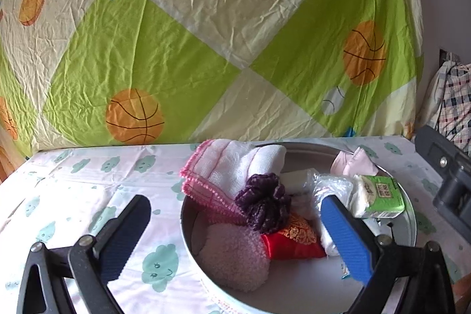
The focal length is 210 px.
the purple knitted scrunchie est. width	48 millimeters
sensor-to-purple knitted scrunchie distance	192 millimeters
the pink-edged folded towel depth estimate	239 millimeters
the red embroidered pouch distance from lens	174 millimeters
